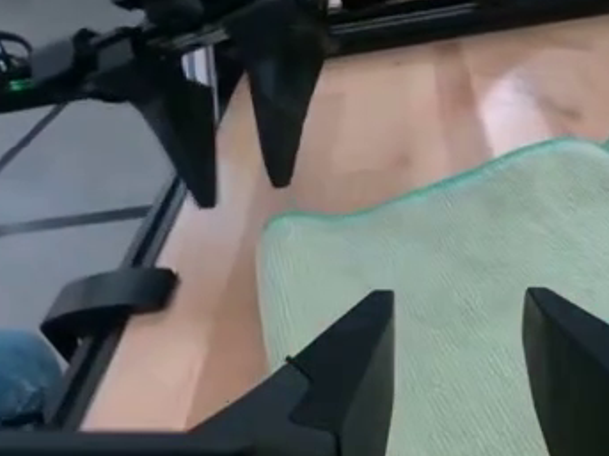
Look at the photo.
the depth at the spot at pixel [238, 174]?

The depth is 36.8 cm.

the depth at the spot at pixel [508, 401]?

The depth is 19.5 cm.

the depth at the spot at pixel [68, 171]?

The depth is 234.7 cm.

the depth at the spot at pixel [304, 243]?

The depth is 29.6 cm.

the depth at the spot at pixel [265, 31]?

The depth is 25.5 cm.

the depth at the spot at pixel [499, 400]?

The depth is 19.7 cm.

Could you tell me how far apart the spot at pixel [265, 31] and the spot at pixel [304, 243] really are?

I'd say 10.4 cm.

The spot at pixel [34, 203]: more than 500 cm from the lens or not? Reply YES or NO.

NO

